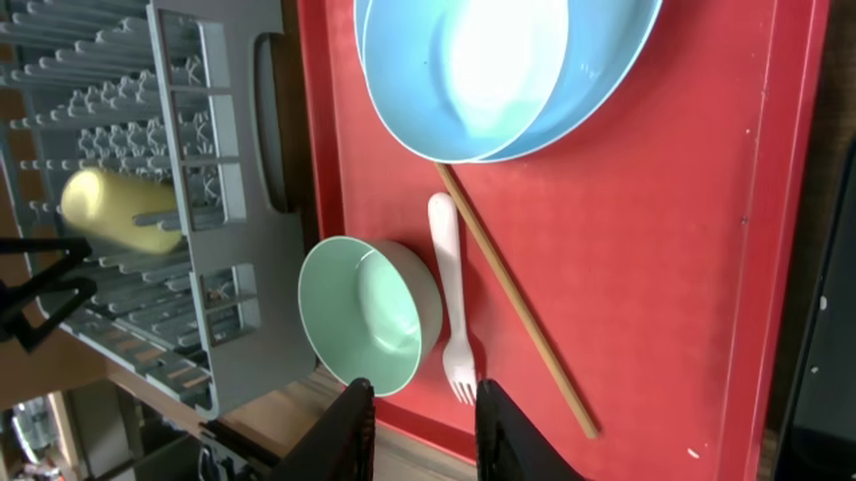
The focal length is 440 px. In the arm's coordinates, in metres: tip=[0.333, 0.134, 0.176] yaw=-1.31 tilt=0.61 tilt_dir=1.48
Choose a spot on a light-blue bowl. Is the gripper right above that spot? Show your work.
Light-blue bowl: pixel (610, 26)
Where the gripper would land: (605, 241)
Offset right in the picture ≈ -0.005 m
Offset up in the picture ≈ 0.111 m
Picture right, in the arm's axes = (cos(yaw), sin(yaw)) = (cos(-1.31), sin(-1.31)) = (0.258, -0.966)
Picture up, in the arm's axes = (-sin(yaw), cos(yaw)) = (0.966, 0.258)
Move = offset right · picture right + offset up · picture up = -0.005 · (0.258, -0.966) + 0.111 · (0.966, 0.258) = (0.106, 0.033) m
New position = tip + move = (0.333, 0.134) + (0.106, 0.033) = (0.439, 0.167) m
Distance to move = √(0.106² + 0.033²) = 0.111 m
Lined up (within 0.02 m)? 0.111 ≥ 0.02, so no
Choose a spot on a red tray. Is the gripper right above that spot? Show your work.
Red tray: pixel (637, 218)
Where the gripper would land: (605, 241)
Offset right in the picture ≈ 0.015 m
Offset up in the picture ≈ 0.015 m
Picture right, in the arm's axes = (cos(yaw), sin(yaw)) = (cos(-1.31), sin(-1.31)) = (0.258, -0.966)
Picture up, in the arm's axes = (-sin(yaw), cos(yaw)) = (0.966, 0.258)
Move = offset right · picture right + offset up · picture up = 0.015 · (0.258, -0.966) + 0.015 · (0.966, 0.258) = (0.018, -0.011) m
New position = tip + move = (0.333, 0.134) + (0.018, -0.011) = (0.351, 0.123) m
Distance to move = √(0.018² + (-0.011)²) = 0.021 m
Lined up (within 0.02 m)? 0.021 ≥ 0.02, so no
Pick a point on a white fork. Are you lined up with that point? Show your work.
White fork: pixel (459, 362)
Where the gripper would land: (605, 241)
Offset right in the picture ≈ -0.088 m
Offset up in the picture ≈ -0.101 m
Picture right, in the arm's axes = (cos(yaw), sin(yaw)) = (cos(-1.31), sin(-1.31)) = (0.258, -0.966)
Picture up, in the arm's axes = (-sin(yaw), cos(yaw)) = (0.966, 0.258)
Move = offset right · picture right + offset up · picture up = -0.088 · (0.258, -0.966) + (-0.101) · (0.966, 0.258) = (-0.120, 0.059) m
New position = tip + move = (0.333, 0.134) + (-0.120, 0.059) = (0.213, 0.193) m
Distance to move = √((-0.120)² + 0.059²) = 0.134 m
Lined up (within 0.02 m)? 0.134 ≥ 0.02, so no
